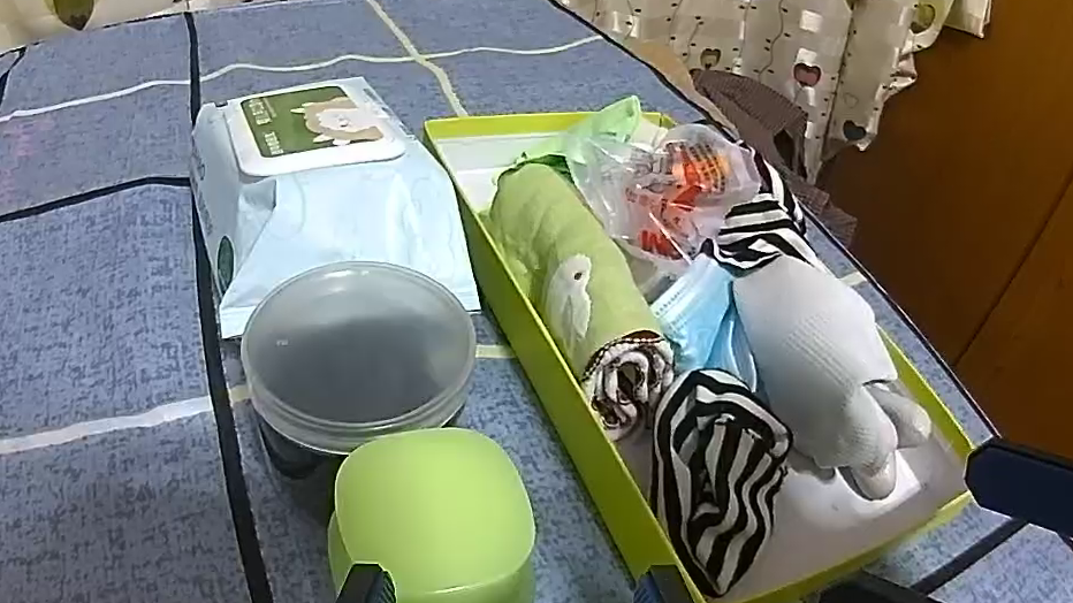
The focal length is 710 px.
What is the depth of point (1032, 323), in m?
0.818
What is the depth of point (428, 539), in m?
0.165
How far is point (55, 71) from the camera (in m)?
0.428
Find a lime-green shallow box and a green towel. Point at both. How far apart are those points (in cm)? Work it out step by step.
Lime-green shallow box: at (470, 144), depth: about 36.4 cm
Green towel: at (567, 264), depth: about 25.3 cm
Offset in the image plane: about 9.9 cm
Depth offset = 36.4 - 25.3 = 11.1 cm
Total distance = sqrt(offset in the image plane^2 + depth offset^2) = sqrt(9.9^2 + 11.1^2) = 14.9 cm
